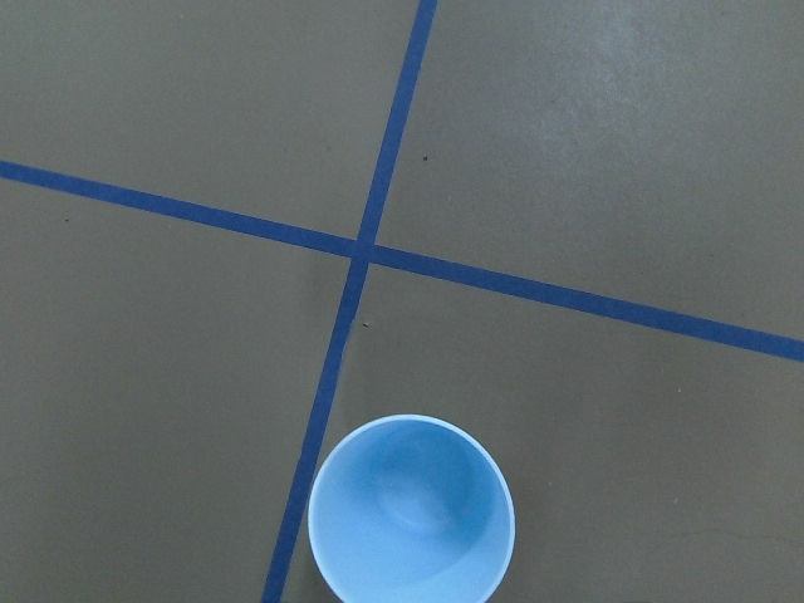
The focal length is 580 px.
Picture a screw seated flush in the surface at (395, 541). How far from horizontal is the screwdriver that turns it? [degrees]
roughly 10 degrees
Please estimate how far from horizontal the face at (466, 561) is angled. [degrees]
roughly 83 degrees
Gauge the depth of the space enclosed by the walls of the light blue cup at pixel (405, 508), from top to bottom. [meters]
roughly 0.08 m
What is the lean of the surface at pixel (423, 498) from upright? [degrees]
roughly 89 degrees
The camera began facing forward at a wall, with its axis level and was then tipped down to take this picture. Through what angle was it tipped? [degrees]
roughly 81 degrees
